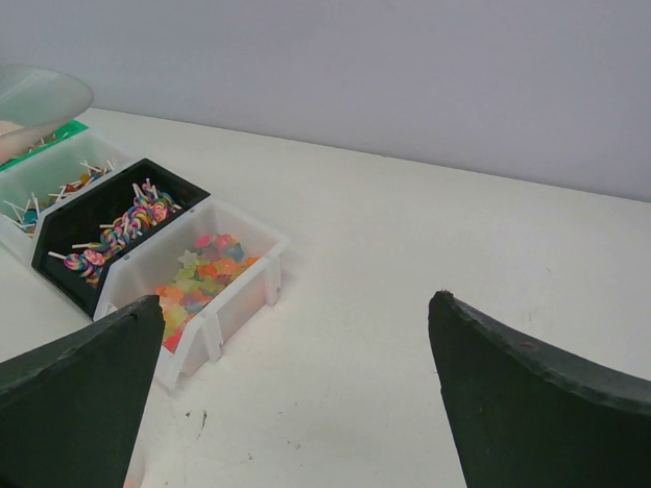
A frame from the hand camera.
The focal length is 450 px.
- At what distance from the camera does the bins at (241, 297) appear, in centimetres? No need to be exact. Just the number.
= 44
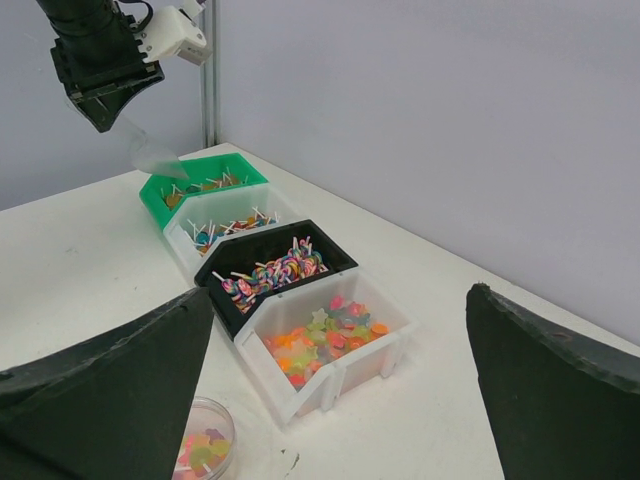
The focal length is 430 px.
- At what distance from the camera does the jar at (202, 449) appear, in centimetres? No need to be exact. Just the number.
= 42
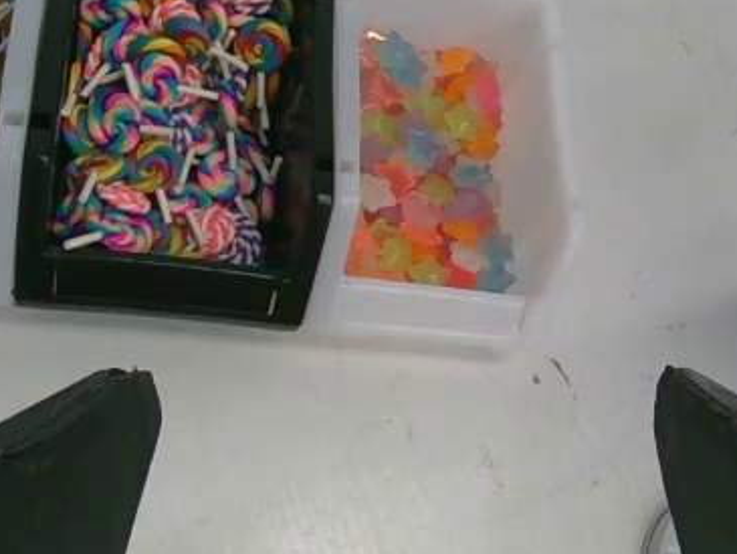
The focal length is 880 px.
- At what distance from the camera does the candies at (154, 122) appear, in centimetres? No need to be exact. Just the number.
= 41
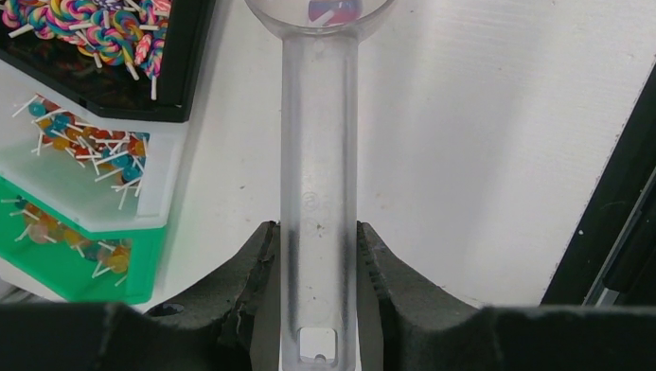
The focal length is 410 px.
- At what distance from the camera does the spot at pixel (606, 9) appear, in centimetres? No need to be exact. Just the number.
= 24
